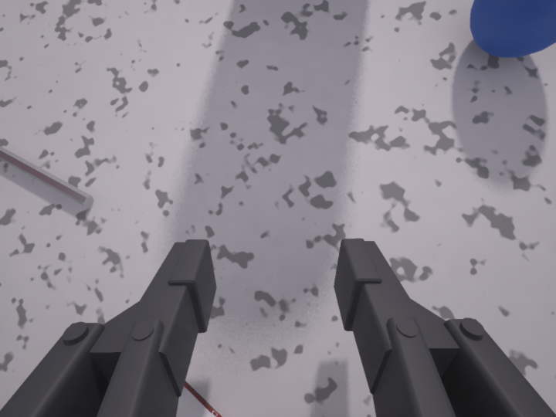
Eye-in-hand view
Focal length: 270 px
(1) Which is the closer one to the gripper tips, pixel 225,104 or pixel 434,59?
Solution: pixel 225,104
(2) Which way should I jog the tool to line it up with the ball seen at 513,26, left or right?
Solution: I'm going with right.
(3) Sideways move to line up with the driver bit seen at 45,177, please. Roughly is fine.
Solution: My estimate is 12 cm to the left.
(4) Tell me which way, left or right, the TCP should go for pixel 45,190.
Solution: Pixel 45,190? left.
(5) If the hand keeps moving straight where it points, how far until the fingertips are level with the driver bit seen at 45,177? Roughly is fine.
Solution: About 5 cm.
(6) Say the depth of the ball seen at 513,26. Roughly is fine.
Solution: It's 11 cm away.
